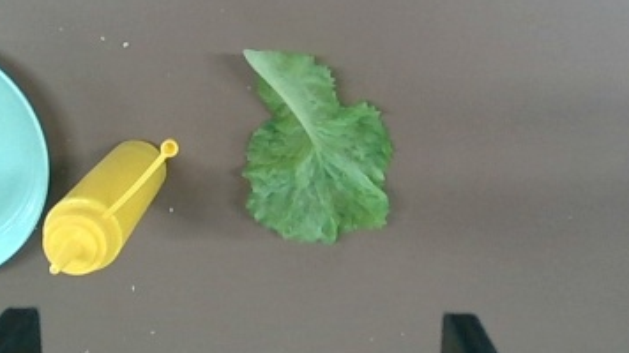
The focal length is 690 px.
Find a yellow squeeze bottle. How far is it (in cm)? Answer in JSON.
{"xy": [89, 226], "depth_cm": 39.2}
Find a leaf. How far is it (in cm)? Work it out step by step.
Location: (317, 165)
Edge pixels: (316, 240), (318, 64)
Size in the image = sqrt((318 - 316)^2 + (240 - 64)^2) = 176 px
Actual size: about 14.0 cm
Depth = focal length * actual size / size in the image = 690 * 14.0 / 176 = 54.9 cm
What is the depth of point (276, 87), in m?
0.497
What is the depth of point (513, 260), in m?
0.554
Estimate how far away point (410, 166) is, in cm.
54.1
